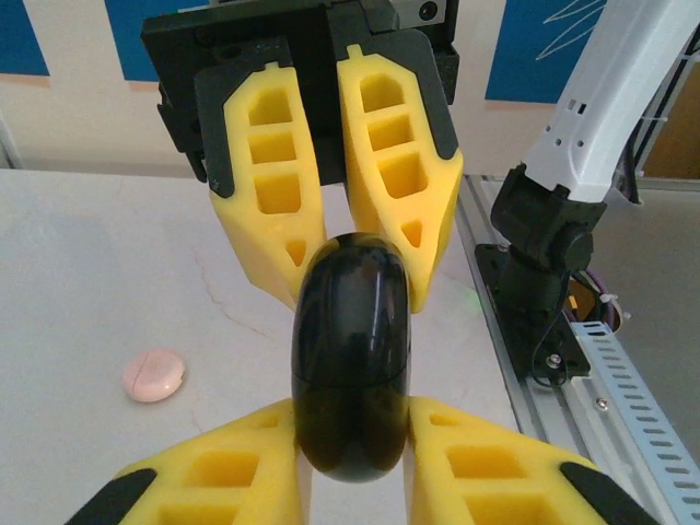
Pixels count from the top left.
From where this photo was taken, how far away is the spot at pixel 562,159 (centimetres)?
35.0cm.
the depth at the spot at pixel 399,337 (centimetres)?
7.1cm.
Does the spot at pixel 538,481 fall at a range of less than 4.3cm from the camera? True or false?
False.
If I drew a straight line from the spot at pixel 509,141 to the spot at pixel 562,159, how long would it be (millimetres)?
361mm.
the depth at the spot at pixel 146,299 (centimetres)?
45.3cm.
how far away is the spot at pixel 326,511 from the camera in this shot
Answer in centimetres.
29.5cm.
